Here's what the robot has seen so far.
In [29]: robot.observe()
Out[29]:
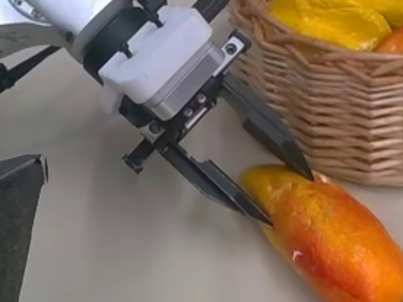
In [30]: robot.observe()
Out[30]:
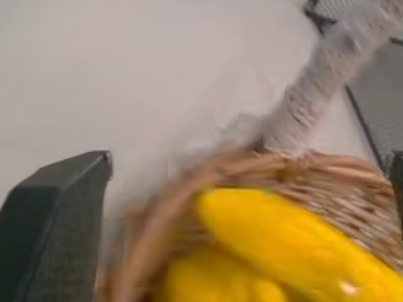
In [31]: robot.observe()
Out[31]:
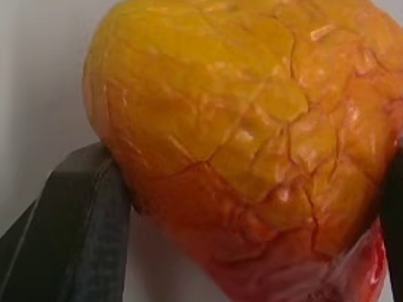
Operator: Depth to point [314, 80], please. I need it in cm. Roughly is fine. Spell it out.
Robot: Eight centimetres
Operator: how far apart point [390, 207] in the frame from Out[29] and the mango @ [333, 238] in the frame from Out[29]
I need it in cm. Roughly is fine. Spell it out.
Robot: Eight centimetres
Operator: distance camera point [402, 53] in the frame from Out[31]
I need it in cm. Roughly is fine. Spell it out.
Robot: Nine centimetres
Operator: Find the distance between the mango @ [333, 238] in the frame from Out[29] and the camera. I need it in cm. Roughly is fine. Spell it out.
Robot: Twenty-nine centimetres
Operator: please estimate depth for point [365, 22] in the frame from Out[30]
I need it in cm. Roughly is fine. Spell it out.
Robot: Twenty centimetres
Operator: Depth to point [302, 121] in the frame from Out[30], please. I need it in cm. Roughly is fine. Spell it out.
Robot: Twenty-four centimetres
